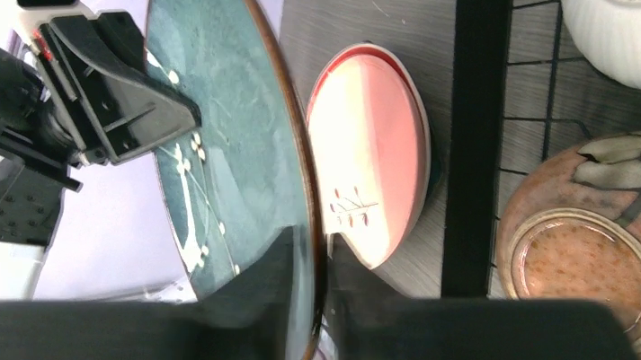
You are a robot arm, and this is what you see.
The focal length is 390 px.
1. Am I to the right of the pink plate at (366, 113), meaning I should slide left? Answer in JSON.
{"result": false}
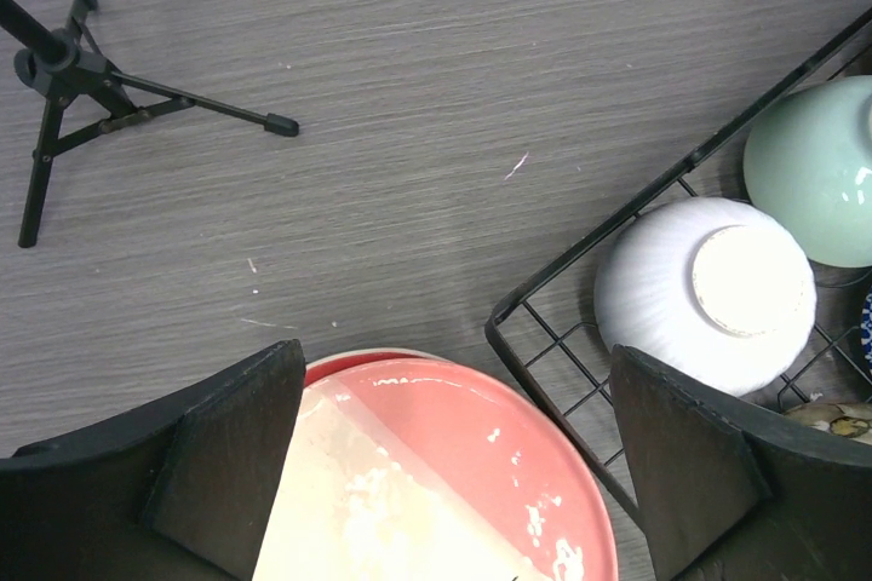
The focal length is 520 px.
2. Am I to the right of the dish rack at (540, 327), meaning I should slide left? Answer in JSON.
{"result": false}
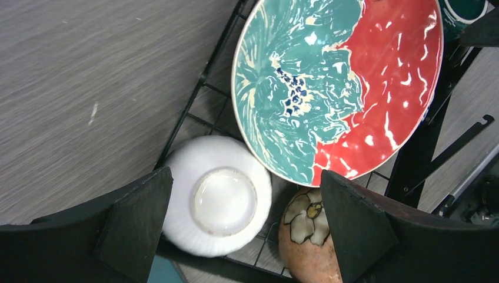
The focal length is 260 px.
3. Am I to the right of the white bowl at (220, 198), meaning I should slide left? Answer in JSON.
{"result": true}
